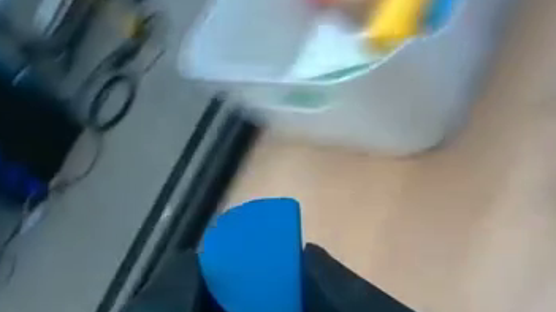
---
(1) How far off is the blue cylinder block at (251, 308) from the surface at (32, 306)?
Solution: about 81.0 inches
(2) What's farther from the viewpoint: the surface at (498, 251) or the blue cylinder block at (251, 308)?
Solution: the surface at (498, 251)
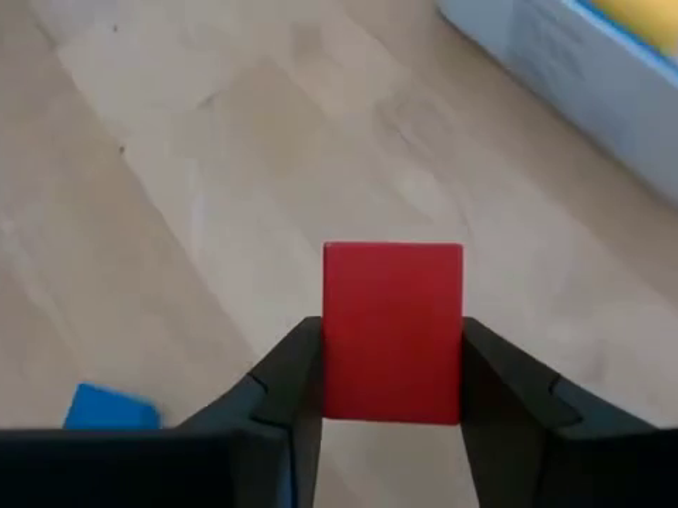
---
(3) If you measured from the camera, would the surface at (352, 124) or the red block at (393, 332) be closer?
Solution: the red block at (393, 332)
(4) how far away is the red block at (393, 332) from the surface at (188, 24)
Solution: about 9.5 inches
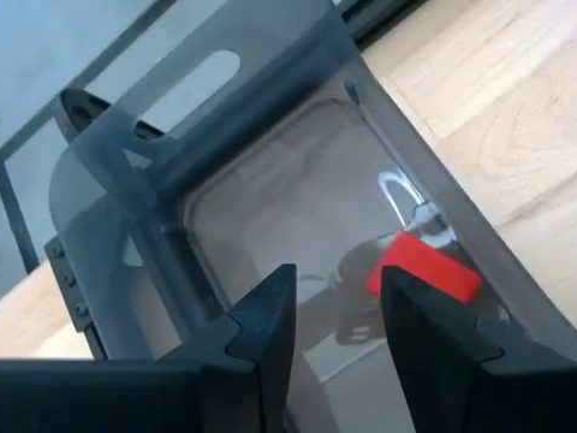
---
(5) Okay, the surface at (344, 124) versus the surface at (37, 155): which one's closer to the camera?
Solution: the surface at (344, 124)
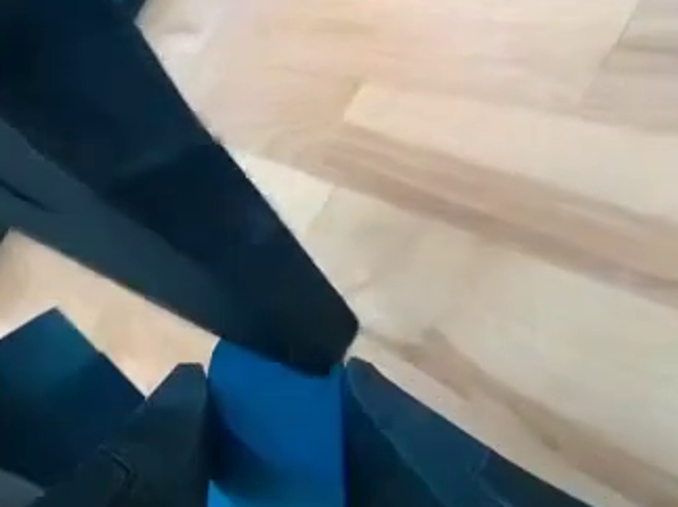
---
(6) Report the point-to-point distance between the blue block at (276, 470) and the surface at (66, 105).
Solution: about 2.3 inches
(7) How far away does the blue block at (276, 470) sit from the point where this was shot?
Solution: about 3.6 inches
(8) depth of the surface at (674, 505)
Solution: about 6.7 inches
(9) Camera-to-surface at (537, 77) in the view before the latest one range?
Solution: about 6.9 inches
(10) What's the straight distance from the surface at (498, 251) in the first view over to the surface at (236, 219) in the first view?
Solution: about 6.7 inches
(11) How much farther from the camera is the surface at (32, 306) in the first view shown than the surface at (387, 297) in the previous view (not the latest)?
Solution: 68.4 inches
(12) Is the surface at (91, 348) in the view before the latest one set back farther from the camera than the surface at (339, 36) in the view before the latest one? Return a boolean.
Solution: true
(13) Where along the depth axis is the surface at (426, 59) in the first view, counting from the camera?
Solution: about 9.6 inches
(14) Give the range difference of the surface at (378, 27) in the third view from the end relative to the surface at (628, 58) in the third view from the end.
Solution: about 3.4 inches
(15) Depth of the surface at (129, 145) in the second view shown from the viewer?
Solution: about 9.5 inches
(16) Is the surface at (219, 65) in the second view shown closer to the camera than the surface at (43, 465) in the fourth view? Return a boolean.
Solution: false
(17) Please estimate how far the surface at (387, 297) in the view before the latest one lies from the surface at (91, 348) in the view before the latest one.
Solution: about 7.8 inches
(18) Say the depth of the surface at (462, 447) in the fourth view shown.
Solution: about 3.0 inches
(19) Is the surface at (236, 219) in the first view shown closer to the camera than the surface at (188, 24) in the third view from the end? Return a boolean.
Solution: true
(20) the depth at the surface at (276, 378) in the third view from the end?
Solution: about 2.9 inches
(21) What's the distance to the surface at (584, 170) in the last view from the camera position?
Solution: about 8.8 inches
